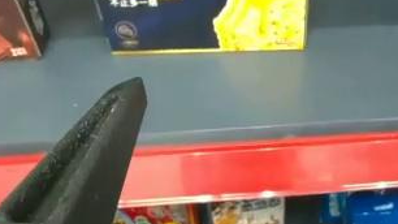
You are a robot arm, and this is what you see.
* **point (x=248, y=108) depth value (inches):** 12.0
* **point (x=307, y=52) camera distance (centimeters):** 34.6
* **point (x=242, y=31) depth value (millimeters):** 341
